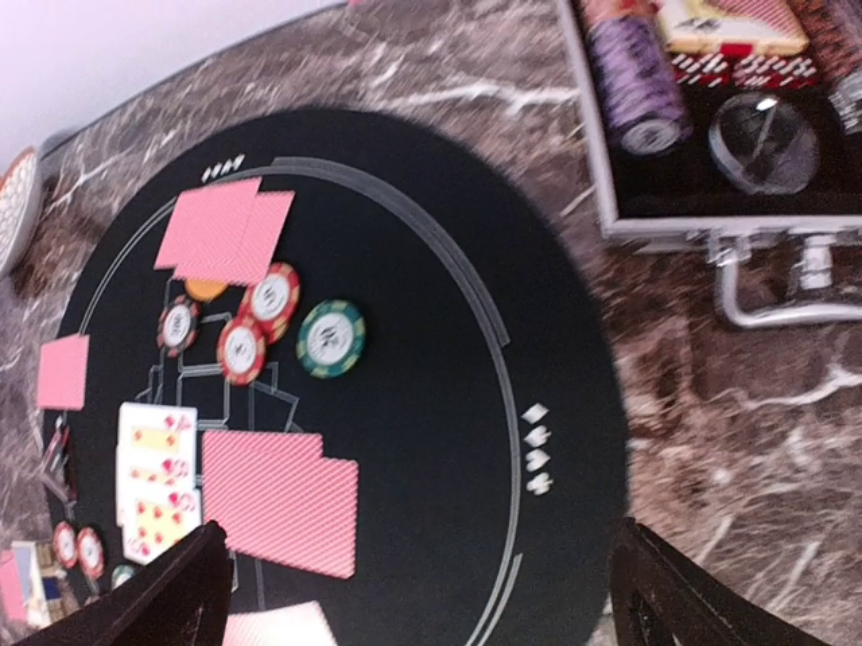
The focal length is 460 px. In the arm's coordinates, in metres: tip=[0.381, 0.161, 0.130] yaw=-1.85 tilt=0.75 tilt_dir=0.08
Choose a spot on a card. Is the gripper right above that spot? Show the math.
Card: pixel (61, 386)
Spot straight below the gripper: (499, 495)
Offset right in the image ≈ -0.389 m
Offset up in the image ≈ 0.053 m
Image right, in the arm's axes = (cos(yaw), sin(yaw)) = (cos(-1.85), sin(-1.85)) = (-0.276, -0.961)
Image up, in the arm's axes = (-sin(yaw), cos(yaw)) = (0.961, -0.276)
Move = offset right · image right + offset up · image up = -0.389 · (-0.276, -0.961) + 0.053 · (0.961, -0.276) = (0.158, 0.359) m
Target = tip + move = (0.381, 0.161) + (0.158, 0.359) = (0.539, 0.520) m
Length of the move = √(0.158² + 0.359²) = 0.392 m
Lined up (within 0.02 m)? 0.392 ≥ 0.02, so no
